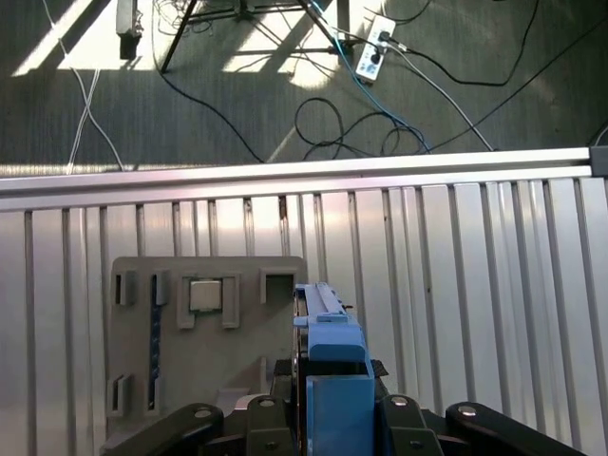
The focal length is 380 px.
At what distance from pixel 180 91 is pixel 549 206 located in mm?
1187

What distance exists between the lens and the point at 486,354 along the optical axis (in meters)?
0.43

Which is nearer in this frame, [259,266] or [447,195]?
[259,266]

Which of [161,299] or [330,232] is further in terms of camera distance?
[330,232]

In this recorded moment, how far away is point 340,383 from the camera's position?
119mm

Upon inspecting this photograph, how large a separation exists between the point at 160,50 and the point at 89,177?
3.516ft

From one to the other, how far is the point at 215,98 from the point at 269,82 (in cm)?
19.6

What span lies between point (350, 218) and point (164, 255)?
0.698 ft

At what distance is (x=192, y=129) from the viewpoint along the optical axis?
1.28m

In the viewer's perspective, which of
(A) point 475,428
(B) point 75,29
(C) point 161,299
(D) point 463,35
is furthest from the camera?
(D) point 463,35

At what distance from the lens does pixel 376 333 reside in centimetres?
42.6

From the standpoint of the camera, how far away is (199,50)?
1.30 metres

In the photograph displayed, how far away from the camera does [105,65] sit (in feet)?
4.19

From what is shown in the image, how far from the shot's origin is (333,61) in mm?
1330

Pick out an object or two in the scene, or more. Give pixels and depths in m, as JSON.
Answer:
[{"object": "grey tray", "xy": [219, 361], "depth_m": 0.401}]

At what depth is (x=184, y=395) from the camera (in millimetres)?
396

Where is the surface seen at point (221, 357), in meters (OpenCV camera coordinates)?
(-0.085, 0.134, 0.402)

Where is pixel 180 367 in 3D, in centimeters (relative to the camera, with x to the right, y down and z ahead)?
(-12.9, 14.3, 39.8)
